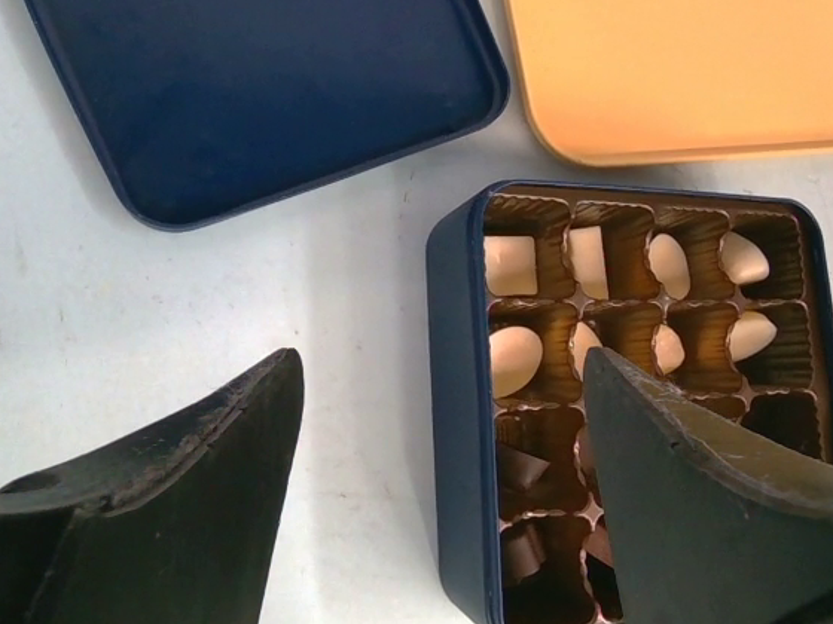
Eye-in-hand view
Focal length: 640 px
Which direction in the camera image, right or left, would you advise sending the gripper so it ends up farther from the dark blue lid? -> right
For someone looking through this camera's viewfinder, is the yellow tray at 717,40 on their right or left? -> right
If I add a logo on one half, which half makes it overlap the dark blue lid, right or left? -> left
